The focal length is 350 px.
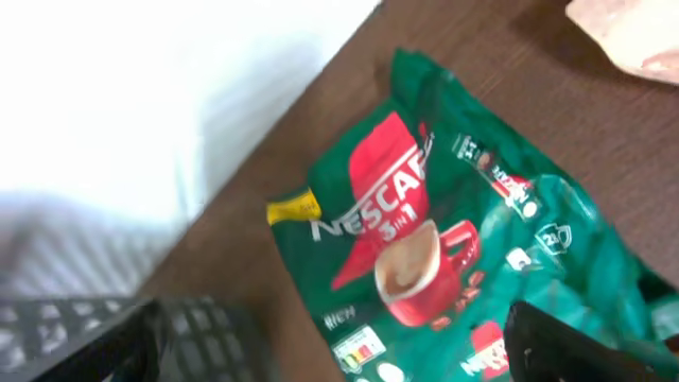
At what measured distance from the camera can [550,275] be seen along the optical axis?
0.19m

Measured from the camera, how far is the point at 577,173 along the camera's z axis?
0.23 metres

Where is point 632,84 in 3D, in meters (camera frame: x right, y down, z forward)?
(0.191, -0.068, 0.220)

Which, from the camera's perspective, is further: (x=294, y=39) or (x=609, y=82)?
(x=294, y=39)

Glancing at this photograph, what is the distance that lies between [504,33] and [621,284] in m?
0.20

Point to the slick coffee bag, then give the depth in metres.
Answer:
(425,277), 0.194 metres

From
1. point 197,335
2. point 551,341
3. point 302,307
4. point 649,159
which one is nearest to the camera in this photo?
point 551,341

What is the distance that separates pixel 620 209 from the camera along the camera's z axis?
0.22 meters

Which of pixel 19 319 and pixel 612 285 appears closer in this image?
pixel 612 285

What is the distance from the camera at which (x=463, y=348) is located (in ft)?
0.70

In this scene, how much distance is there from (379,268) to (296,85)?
226mm

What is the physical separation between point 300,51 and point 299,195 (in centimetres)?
14.2

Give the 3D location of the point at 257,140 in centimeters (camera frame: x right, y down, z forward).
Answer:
(-9.2, -5.8, 40.2)

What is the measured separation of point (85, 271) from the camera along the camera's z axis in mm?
436

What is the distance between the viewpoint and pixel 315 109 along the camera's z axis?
0.36 m

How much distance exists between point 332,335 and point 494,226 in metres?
0.13

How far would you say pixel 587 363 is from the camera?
0.213 ft

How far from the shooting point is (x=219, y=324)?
33.1cm
